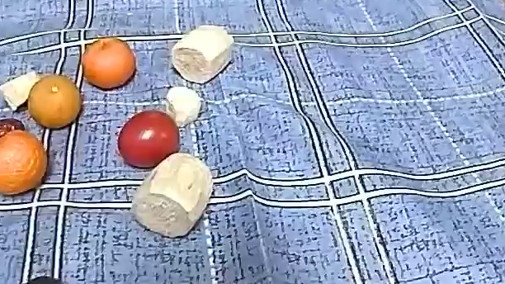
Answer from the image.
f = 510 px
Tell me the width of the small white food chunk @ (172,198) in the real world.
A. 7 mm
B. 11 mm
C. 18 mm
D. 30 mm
D. 30 mm
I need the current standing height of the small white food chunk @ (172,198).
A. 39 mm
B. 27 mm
B. 27 mm
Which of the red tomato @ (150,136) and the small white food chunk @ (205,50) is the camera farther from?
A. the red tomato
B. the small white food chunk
B. the small white food chunk
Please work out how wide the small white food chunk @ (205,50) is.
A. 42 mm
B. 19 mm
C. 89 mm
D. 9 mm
A. 42 mm
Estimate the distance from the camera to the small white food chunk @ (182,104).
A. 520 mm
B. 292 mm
B. 292 mm
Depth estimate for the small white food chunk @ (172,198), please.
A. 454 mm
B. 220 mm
B. 220 mm
